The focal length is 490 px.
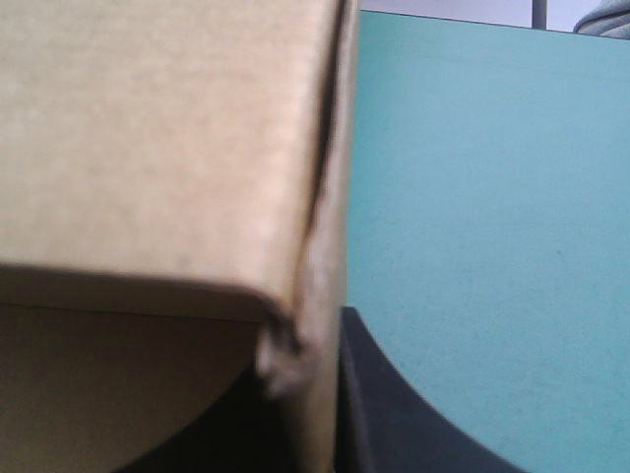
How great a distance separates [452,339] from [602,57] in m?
0.268

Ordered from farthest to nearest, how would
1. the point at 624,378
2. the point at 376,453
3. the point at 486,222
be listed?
the point at 486,222 → the point at 624,378 → the point at 376,453

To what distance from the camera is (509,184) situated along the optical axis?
0.303 meters

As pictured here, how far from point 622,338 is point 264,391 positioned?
0.229 m

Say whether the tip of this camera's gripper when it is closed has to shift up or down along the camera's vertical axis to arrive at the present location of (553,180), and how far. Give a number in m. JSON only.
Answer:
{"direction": "up", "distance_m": 0.052}

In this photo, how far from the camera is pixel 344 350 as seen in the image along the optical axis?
9.6cm

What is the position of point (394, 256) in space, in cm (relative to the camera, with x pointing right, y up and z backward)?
(4.6, -2.5, -27.6)

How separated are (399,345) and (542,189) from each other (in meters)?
0.138

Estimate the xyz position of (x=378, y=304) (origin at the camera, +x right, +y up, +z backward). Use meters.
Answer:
(0.034, -0.048, -0.258)

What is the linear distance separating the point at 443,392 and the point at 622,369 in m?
0.086

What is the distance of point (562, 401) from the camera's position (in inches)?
8.84

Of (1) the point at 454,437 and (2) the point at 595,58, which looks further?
(2) the point at 595,58

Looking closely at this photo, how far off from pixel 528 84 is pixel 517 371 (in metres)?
0.218

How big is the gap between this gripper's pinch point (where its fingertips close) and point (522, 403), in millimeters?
150

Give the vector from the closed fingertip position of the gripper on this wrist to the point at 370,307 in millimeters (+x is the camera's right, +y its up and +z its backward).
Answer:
(29, -18, -135)

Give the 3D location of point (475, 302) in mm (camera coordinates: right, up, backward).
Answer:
(85, -46, -256)

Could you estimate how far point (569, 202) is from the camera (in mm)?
292

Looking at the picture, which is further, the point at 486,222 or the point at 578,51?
the point at 578,51

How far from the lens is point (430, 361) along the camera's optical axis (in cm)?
23.9

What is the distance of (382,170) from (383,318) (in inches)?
4.07

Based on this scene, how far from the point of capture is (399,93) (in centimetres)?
36.0

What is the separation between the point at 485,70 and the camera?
370 millimetres

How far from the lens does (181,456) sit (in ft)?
0.200

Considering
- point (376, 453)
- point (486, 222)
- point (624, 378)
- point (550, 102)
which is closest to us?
point (376, 453)

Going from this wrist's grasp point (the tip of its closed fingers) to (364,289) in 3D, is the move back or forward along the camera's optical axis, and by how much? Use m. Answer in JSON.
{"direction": "forward", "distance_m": 0.142}

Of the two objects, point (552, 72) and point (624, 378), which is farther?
point (552, 72)

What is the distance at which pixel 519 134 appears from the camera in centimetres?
32.8
